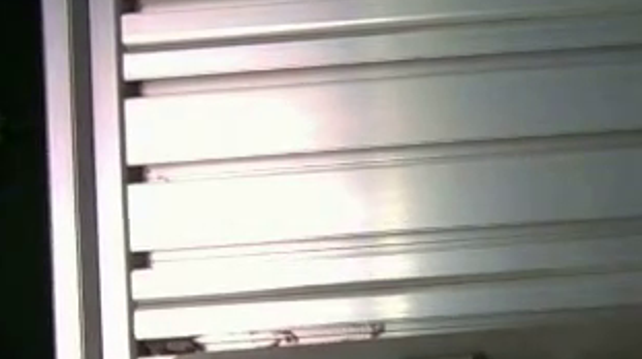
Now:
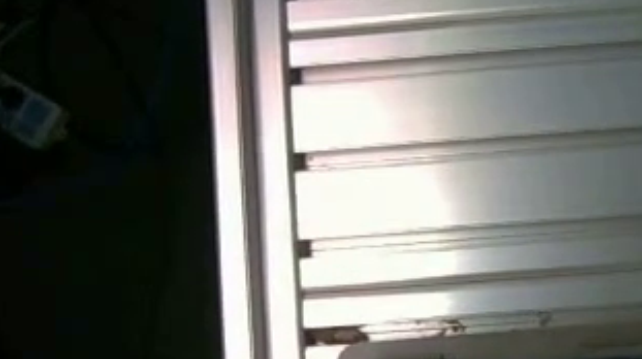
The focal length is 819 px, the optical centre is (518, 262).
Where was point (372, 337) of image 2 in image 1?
[208, 347]
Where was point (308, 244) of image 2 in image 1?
[144, 255]
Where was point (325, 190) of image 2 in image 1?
[161, 202]
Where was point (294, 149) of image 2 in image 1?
[127, 162]
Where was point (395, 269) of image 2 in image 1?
[226, 280]
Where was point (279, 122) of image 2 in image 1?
[113, 136]
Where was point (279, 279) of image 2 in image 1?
[110, 290]
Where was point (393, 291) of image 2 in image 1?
[228, 303]
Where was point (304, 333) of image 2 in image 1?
[136, 343]
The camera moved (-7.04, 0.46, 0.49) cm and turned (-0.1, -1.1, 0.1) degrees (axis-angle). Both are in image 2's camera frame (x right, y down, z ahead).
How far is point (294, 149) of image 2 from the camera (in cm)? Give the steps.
Same point in image 1: (127, 162)
Lens distortion: small
Corrected for the turn = (127, 162) rotated by (0.1, 1.1, -0.1) degrees = (146, 162)
Shift in x = 146 - 294 = -148 px
Pixels from centre = 146 - 518 = -372 px
Depth = (focal length · move right - pixels from centre · move ahead) / shift = (819 · (-7.04) - (-372) · 0.49) / (-148) = (-5765.76 - (-182.28)) / (-148) = -5583.48 / (-148) = 37.7 cm
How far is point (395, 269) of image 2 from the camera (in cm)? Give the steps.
Same point in image 1: (226, 280)
Lens distortion: small
Corrected for the turn = (226, 280) rotated by (0.1, 1.1, -0.1) degrees = (244, 279)
Shift in x = 244 - 395 = -151 px
Pixels from centre = 244 - 518 = -274 px
Depth = (focal length · move right - pixels from centre · move ahead) / shift = (819 · (-7.04) - (-274) · 0.49) / (-151) = (-5765.76 - (-134.26)) / (-151) = -5631.5 / (-151) = 37.3 cm
